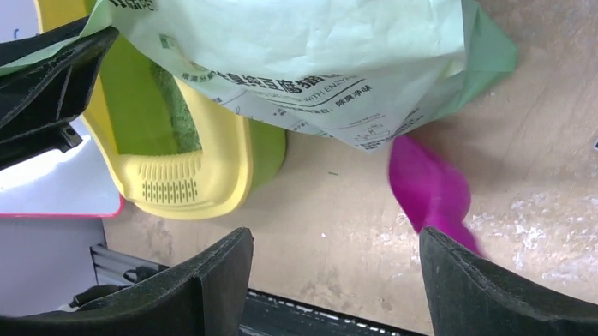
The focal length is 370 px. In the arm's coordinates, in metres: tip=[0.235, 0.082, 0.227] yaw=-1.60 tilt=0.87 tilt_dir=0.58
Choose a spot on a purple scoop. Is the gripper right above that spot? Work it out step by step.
Purple scoop: pixel (429, 185)
Where the gripper would land: (478, 167)
Gap right in the image ≈ -0.018 m
Gap up in the image ≈ -0.007 m
Image right, in the arm's axes = (cos(yaw), sin(yaw)) = (cos(-1.60), sin(-1.60)) = (-0.029, -1.000)
Image up, in the arm's axes = (-sin(yaw), cos(yaw)) = (1.000, -0.029)
Move = gap right · image right + gap up · image up = -0.018 · (-0.029, -1.000) + (-0.007) · (1.000, -0.029) = (-0.006, 0.018) m
Target = tip + move = (0.235, 0.082) + (-0.006, 0.018) = (0.229, 0.100) m
Length of the move = √((-0.006)² + 0.018²) = 0.019 m
Lined up (within 0.02 m)? 0.019 < 0.02, so yes
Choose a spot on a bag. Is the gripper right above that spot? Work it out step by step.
Bag: pixel (346, 63)
Where the gripper would land: (478, 167)
Gap right in the image ≈ -0.009 m
Gap up in the image ≈ 0.068 m
Image right, in the arm's axes = (cos(yaw), sin(yaw)) = (cos(-1.60), sin(-1.60)) = (-0.029, -1.000)
Image up, in the arm's axes = (-sin(yaw), cos(yaw)) = (1.000, -0.029)
Move = gap right · image right + gap up · image up = -0.009 · (-0.029, -1.000) + 0.068 · (1.000, -0.029) = (0.068, 0.007) m
Target = tip + move = (0.235, 0.082) + (0.068, 0.007) = (0.303, 0.089) m
Length of the move = √(0.068² + 0.007²) = 0.068 m
Lined up (within 0.02 m)? 0.068 ≥ 0.02, so no
